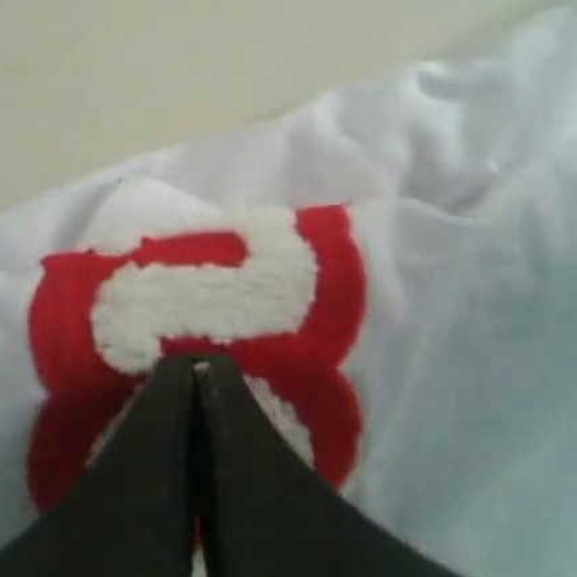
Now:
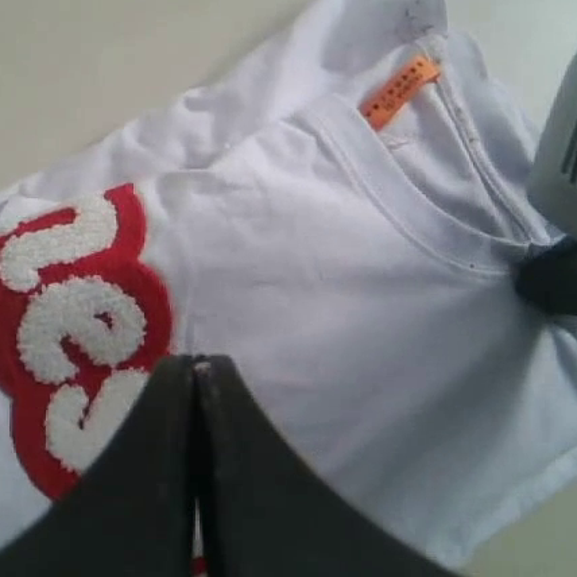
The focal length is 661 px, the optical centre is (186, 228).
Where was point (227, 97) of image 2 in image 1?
[491, 83]
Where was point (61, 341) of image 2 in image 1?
hidden
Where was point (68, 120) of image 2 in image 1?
[227, 77]
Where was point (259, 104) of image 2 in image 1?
[549, 103]
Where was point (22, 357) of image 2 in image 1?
hidden
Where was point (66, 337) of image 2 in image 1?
hidden
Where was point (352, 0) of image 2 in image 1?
out of view
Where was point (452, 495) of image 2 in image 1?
out of view
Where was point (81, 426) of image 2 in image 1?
out of view
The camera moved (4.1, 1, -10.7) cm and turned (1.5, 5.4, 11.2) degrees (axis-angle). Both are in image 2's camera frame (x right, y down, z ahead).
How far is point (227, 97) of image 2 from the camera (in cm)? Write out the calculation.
In image 1: (491, 83)
Lens distortion: small
With the camera's turn undone = (491, 83) rotated by (-1.5, -5.4, -11.2) degrees = (387, 58)
Parallax in x = 387 − 227 = 160 px
Pixels from centre = 387 − 186 = 201 px
Depth = (focal length × move right − pixels from centre × move ahead) ÷ parallax = (661 × 4.1 − 201 × (-10.7)) ÷ 160 = (2710.1 − (-2150.7)) ÷ 160 = 4860.8 ÷ 160 = 30.4 cm
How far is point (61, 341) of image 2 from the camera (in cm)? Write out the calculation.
In image 1: hidden, so can't triangulate
Depth by eye ≈ 24.5 cm
